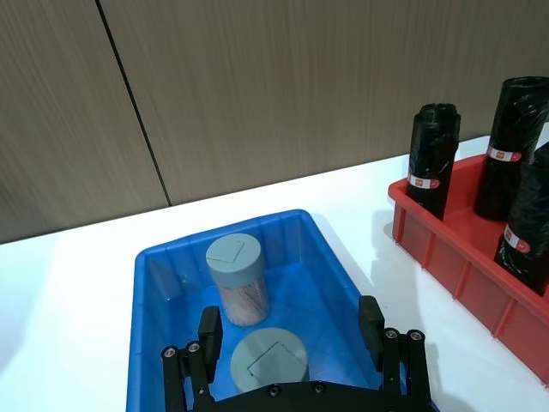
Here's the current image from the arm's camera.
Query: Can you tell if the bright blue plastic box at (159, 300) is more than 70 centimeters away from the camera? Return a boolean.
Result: False
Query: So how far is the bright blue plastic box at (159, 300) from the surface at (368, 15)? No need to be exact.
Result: 43 centimeters
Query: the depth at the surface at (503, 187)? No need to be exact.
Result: 38 centimeters
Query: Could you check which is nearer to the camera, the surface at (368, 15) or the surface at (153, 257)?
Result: The surface at (153, 257)
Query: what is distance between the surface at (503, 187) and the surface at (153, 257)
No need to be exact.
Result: 39 centimeters
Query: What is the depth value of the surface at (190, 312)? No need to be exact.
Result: 34 centimeters
